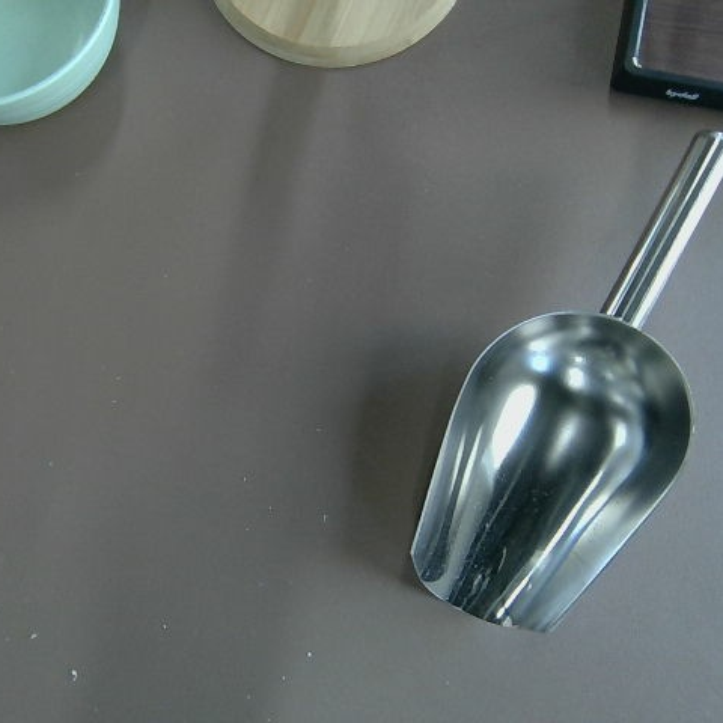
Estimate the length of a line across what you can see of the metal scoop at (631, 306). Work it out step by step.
Real size ≈ 23.7 cm
Endpoints: (477, 615), (718, 133)
Apparent size = √((718 - 477)² + (615 - 133)²) = 539 px
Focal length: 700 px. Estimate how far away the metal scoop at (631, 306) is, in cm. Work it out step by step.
Distance = focal length · real size / apparent size = 700 · 23.7 / 539 = 30.8 cm
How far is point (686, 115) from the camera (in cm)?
36.4
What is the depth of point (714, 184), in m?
0.302
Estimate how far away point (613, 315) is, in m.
0.306
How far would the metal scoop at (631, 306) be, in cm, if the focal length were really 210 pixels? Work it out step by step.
Distance = focal length · real size / apparent size = 210 · 23.7 / 539 = 9.2 cm
